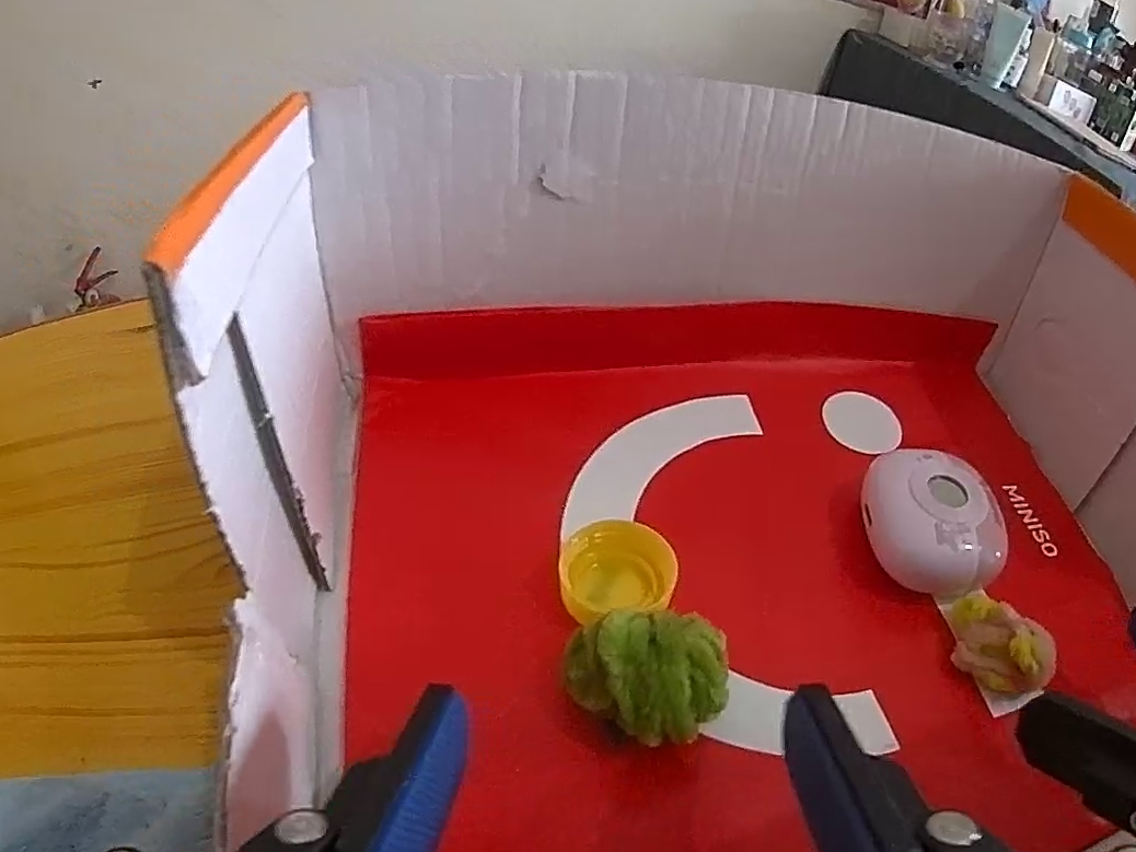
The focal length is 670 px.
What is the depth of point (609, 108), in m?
0.172
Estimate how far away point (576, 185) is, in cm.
18.8
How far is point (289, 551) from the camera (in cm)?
15.0
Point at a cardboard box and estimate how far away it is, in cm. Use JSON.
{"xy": [511, 189], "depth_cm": 18.4}
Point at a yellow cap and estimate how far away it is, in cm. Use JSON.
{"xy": [614, 564], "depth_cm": 17.6}
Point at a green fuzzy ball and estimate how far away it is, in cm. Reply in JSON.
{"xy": [651, 674], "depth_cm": 13.9}
